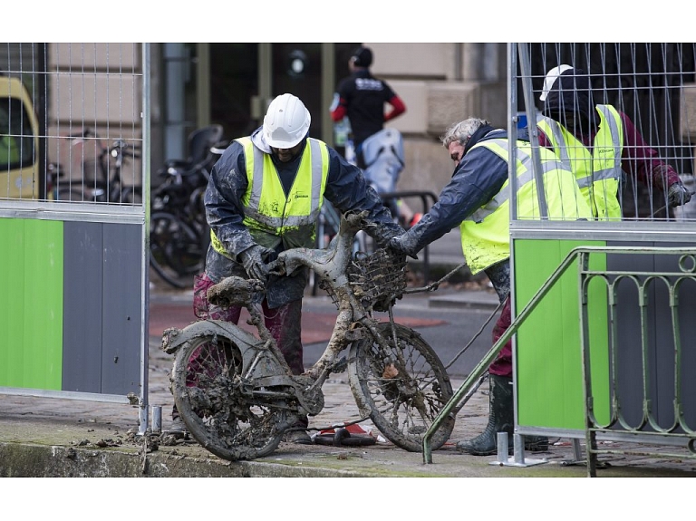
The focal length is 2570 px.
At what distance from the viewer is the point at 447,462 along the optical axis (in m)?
12.7

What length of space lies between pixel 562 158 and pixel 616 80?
5.93ft

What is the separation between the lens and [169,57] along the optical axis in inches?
1458

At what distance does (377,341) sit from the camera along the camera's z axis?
531 inches

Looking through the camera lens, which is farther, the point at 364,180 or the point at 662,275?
the point at 364,180

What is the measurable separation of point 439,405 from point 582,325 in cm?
228

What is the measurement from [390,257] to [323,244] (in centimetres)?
1342

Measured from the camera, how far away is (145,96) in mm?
13508

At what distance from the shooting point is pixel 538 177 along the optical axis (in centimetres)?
1287

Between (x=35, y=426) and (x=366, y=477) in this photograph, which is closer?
(x=366, y=477)

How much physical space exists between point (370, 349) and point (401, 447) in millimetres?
579

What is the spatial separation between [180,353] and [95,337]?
160cm

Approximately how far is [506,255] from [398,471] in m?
1.67

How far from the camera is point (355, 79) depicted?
29281mm

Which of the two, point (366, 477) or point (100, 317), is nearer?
point (366, 477)

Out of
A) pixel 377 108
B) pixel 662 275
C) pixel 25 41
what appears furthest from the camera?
pixel 377 108

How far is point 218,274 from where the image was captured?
550 inches

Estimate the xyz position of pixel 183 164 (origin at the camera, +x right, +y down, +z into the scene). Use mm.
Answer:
(-1901, -1110, 29719)

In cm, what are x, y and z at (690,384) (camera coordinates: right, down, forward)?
(154, 56, 1156)

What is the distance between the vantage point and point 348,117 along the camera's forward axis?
96.9 feet

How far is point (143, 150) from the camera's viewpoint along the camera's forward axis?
13.5 metres

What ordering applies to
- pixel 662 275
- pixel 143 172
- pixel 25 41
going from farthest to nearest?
pixel 25 41
pixel 143 172
pixel 662 275

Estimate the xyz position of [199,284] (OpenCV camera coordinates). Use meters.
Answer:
(-0.82, 0.13, 14.15)
